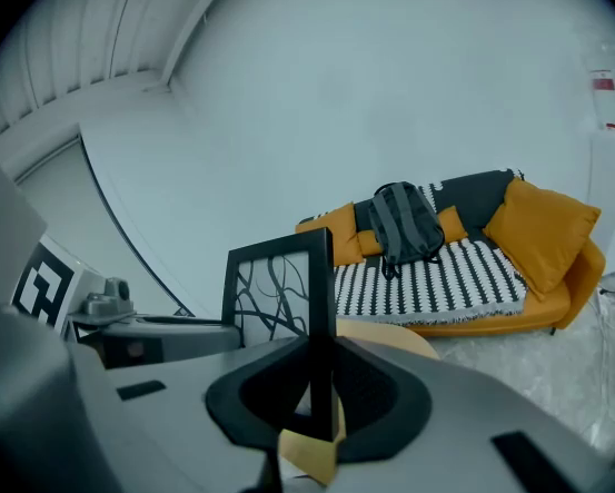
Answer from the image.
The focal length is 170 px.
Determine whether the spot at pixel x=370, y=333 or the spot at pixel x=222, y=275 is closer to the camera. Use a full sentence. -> Comparing how far the spot at pixel x=370, y=333 and the spot at pixel x=222, y=275 are from the camera, the nearer is the spot at pixel x=370, y=333.
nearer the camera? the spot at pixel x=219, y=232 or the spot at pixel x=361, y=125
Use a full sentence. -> The spot at pixel x=219, y=232 and the spot at pixel x=361, y=125 differ in depth, and the closer of them is the spot at pixel x=361, y=125.
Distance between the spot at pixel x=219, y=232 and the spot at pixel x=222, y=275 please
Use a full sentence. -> Going straight from the spot at pixel x=219, y=232 to the spot at pixel x=222, y=275 covers 41 centimetres.
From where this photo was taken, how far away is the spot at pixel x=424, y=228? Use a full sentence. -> Along the camera's viewing axis, the spot at pixel x=424, y=228 is 70 centimetres out.
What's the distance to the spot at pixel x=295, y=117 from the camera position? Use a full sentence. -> Looking through the camera, the spot at pixel x=295, y=117 is about 97 centimetres away.
